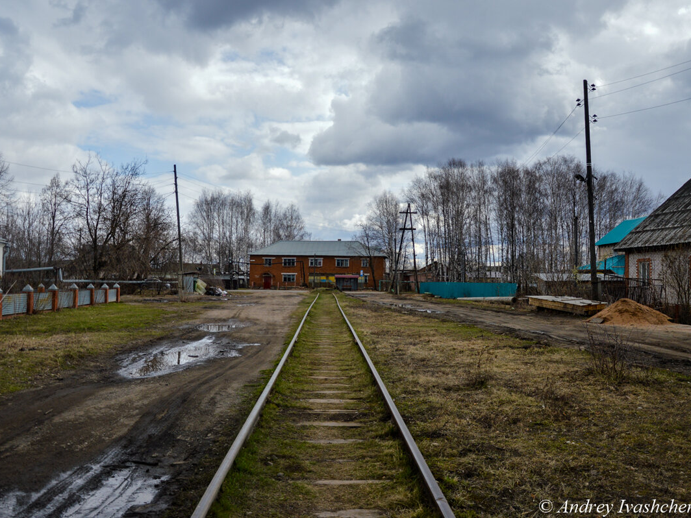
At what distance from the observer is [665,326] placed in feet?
55.4

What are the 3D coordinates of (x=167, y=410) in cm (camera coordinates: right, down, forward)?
(-241, 206, 643)

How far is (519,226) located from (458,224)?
6.21 m

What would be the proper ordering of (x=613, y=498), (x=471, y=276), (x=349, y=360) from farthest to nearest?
(x=471, y=276) > (x=349, y=360) > (x=613, y=498)

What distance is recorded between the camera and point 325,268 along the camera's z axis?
7244 centimetres

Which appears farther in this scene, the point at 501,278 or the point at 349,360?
the point at 501,278

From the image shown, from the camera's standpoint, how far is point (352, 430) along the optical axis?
5.74m

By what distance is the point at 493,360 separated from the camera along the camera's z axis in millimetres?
9788

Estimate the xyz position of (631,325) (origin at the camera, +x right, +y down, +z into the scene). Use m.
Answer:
(9.79, 2.28, 16.62)

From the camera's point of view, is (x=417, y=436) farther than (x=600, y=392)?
No

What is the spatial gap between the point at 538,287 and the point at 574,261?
23050 mm

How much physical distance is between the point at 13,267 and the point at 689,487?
50229mm

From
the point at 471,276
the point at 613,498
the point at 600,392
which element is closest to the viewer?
the point at 613,498

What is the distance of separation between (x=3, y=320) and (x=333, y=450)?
1583cm

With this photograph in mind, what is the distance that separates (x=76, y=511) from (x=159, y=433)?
190 centimetres

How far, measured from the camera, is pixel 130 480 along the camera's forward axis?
418 cm

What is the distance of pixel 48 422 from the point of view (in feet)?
19.0

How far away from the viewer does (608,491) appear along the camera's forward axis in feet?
12.9

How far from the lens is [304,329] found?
16.1 m

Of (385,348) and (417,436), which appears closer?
(417,436)

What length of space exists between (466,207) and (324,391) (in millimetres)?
47490

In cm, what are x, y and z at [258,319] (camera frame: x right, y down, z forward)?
(-373, 258, 2041)

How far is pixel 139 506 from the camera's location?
3.69 metres
